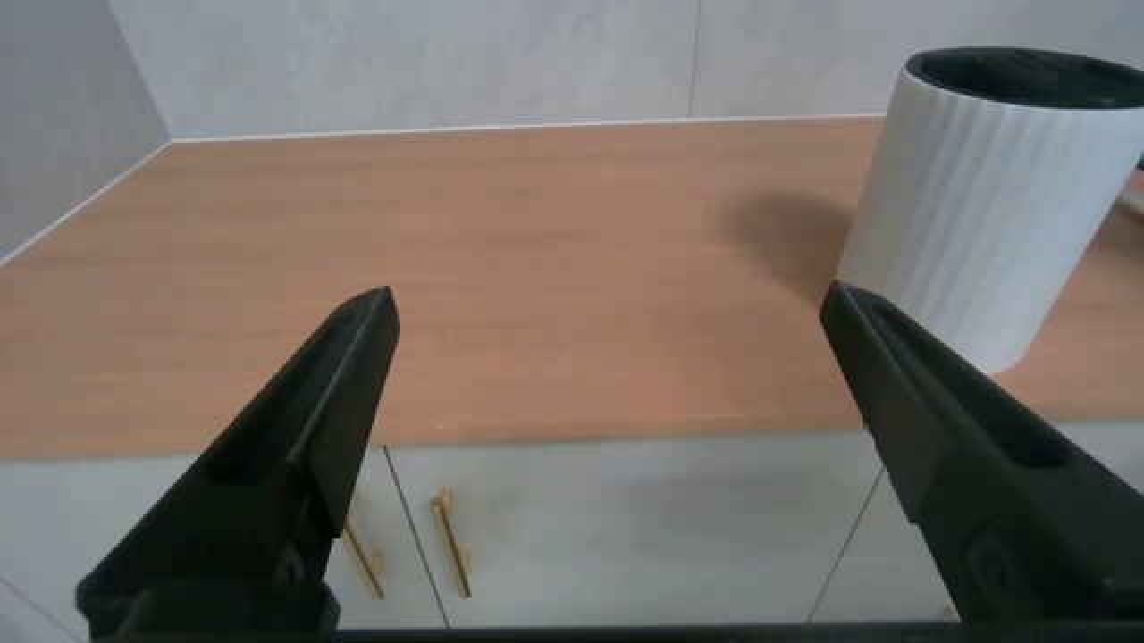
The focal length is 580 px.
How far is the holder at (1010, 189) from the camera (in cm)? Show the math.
Physical span ≈ 15.2 cm
Edge pixels: (886, 116), (1091, 238)
Span in the image = √((1091 - 886)² + (238 - 116)²) = 239 px
Distance = focal length × physical span / span in the image = 580 × 15.2 / 239 = 36.9 cm
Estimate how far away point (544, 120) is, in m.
0.89
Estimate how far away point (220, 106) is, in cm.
83.7
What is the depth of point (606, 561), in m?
0.55
